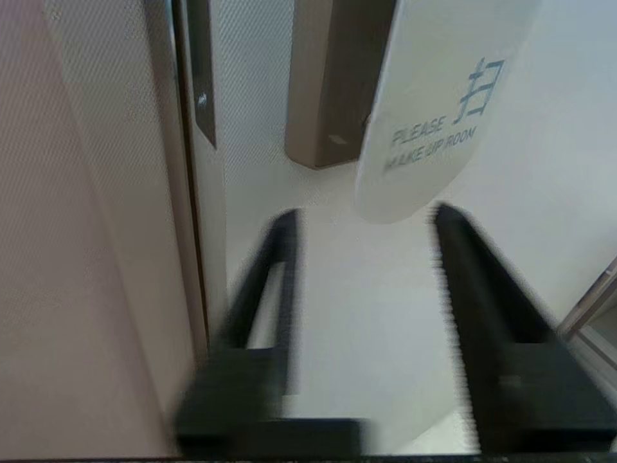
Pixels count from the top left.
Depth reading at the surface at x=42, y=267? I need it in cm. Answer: It's roughly 24.6 cm from the lens.
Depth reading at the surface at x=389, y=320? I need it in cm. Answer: It's roughly 42.9 cm from the lens.
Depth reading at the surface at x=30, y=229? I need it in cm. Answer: It's roughly 22.9 cm from the lens.
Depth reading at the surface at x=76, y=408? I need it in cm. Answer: It's roughly 33.1 cm from the lens.
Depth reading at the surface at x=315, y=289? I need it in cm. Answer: It's roughly 32.2 cm from the lens.
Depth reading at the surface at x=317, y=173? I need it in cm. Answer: It's roughly 25.2 cm from the lens.
